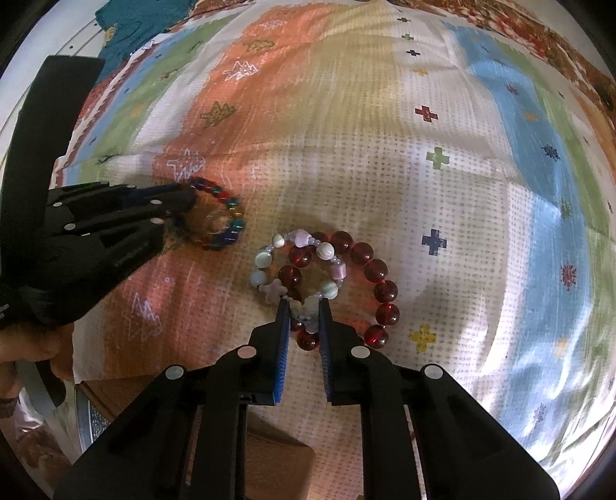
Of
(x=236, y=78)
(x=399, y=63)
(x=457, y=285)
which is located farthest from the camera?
(x=236, y=78)

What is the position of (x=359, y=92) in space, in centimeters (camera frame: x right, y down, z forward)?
(4.3, -13.4, 16.3)

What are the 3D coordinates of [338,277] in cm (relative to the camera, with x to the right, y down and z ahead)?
(1.7, 1.4, 13.0)

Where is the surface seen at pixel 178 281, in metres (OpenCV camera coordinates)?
(-0.091, 0.021, 0.148)

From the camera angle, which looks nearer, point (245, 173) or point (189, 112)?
point (245, 173)

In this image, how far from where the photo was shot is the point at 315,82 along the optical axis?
174 mm

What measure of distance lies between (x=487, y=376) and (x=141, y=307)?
0.804ft

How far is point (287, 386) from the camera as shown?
122mm

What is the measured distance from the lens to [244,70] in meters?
0.196

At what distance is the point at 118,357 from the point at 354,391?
0.611 ft

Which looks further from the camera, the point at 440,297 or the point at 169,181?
the point at 169,181

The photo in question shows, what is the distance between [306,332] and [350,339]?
41mm

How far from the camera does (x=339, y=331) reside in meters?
0.093

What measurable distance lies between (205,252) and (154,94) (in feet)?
0.862

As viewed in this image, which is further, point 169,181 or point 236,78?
point 236,78

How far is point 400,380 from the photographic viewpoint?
6.7cm

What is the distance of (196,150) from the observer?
16.4 centimetres

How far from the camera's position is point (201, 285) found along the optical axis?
0.478 feet

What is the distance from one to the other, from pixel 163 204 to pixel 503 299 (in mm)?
222

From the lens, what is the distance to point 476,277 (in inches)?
4.55

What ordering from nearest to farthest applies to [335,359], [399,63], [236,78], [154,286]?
[335,359]
[154,286]
[399,63]
[236,78]

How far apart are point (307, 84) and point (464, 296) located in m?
0.208

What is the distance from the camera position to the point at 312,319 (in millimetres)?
124
